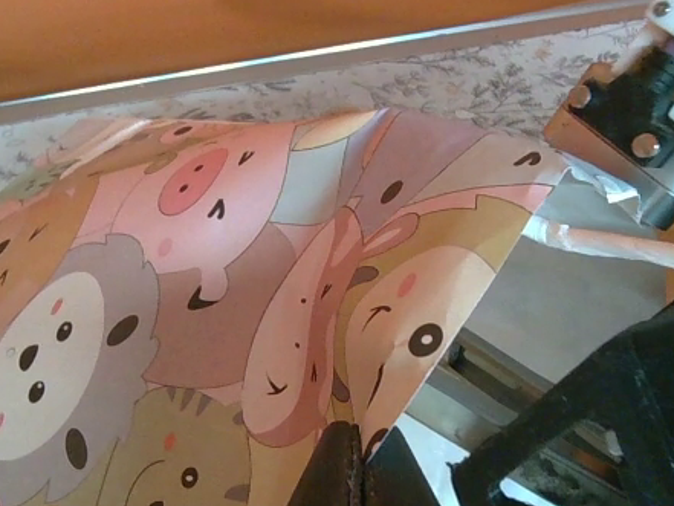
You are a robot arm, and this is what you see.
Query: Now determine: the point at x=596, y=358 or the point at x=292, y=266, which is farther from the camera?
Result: Farther: the point at x=292, y=266
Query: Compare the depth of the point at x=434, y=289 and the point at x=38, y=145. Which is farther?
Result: The more distant is the point at x=38, y=145.
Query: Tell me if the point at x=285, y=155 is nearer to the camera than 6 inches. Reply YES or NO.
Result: NO
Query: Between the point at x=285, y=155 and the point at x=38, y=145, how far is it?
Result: It comes to 11.6 inches.
